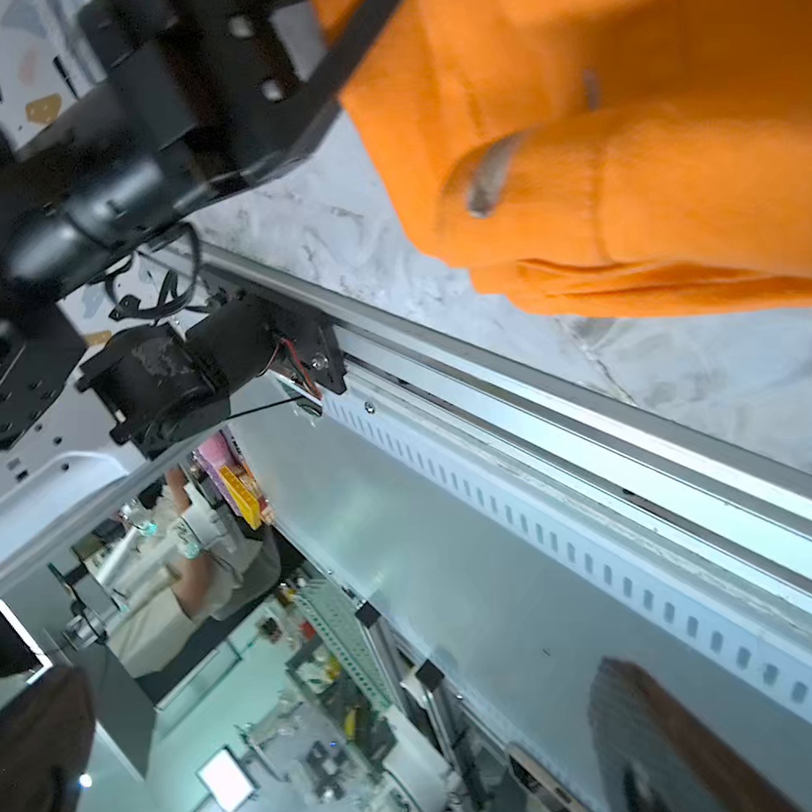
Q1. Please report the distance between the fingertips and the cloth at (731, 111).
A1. Estimated at 12.2 centimetres.

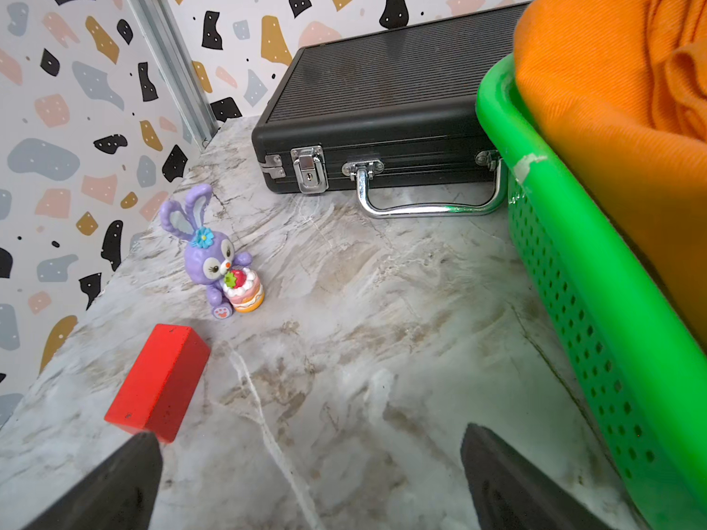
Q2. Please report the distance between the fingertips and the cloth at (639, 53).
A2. Estimated at 21.6 centimetres.

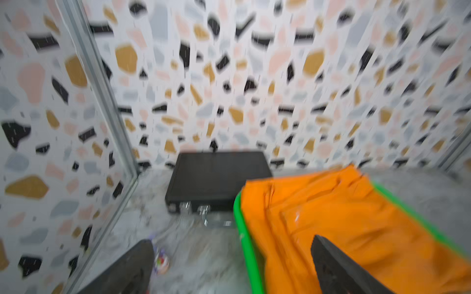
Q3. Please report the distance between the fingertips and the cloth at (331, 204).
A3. Estimated at 30.6 centimetres.

